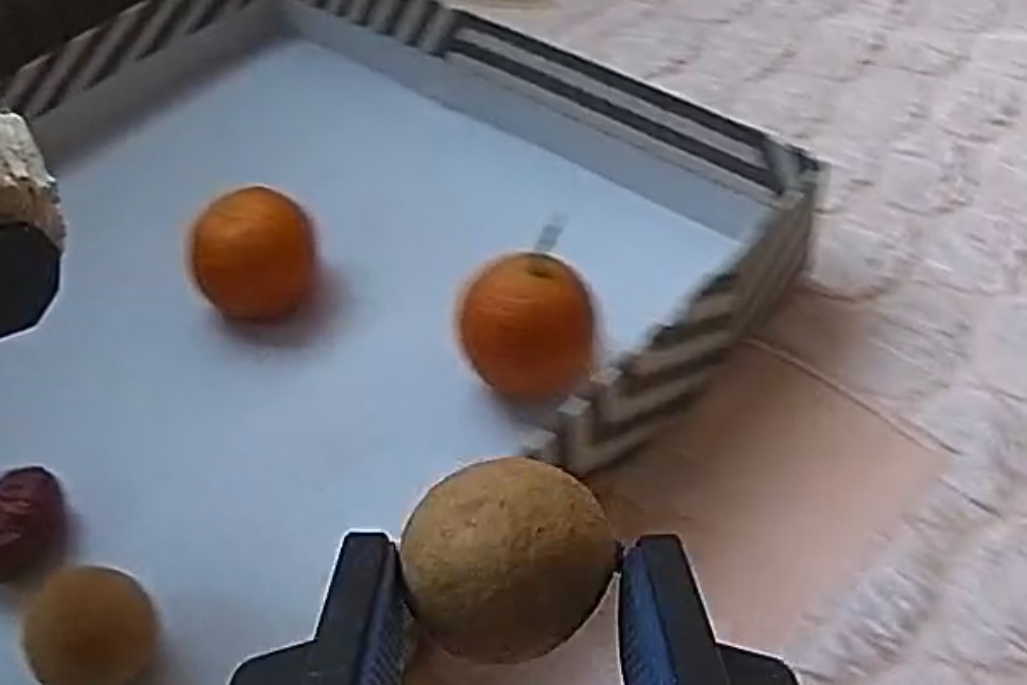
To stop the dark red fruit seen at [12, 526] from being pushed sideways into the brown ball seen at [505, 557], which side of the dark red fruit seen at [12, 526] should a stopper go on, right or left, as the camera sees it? right
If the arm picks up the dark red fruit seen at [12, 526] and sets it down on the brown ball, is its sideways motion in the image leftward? no
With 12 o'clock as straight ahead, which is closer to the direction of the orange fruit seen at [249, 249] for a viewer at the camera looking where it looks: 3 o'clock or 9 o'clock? 9 o'clock
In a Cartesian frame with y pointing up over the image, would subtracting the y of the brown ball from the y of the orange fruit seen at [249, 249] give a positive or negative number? positive
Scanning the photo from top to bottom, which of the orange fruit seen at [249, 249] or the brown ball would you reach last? the brown ball
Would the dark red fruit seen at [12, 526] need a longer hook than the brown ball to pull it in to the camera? yes
